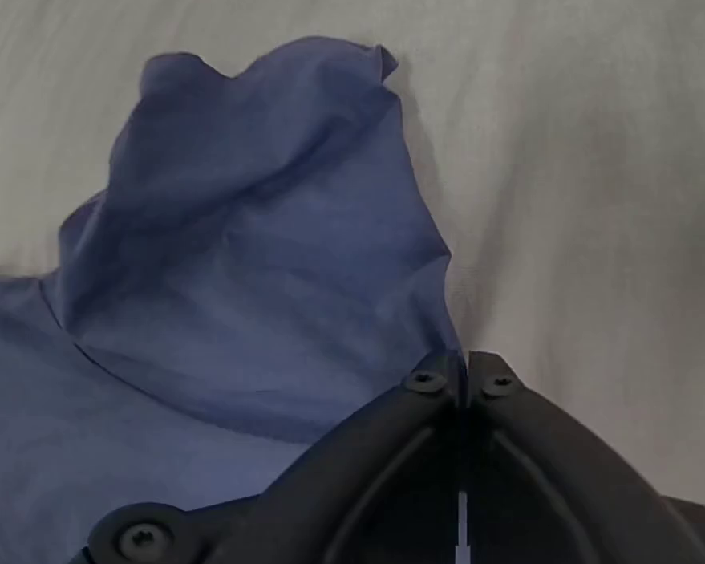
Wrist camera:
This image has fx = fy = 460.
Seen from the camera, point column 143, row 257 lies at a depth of 7.9 inches.
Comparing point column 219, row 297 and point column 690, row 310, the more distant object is point column 219, row 297.
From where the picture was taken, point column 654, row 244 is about 5.8 inches away.
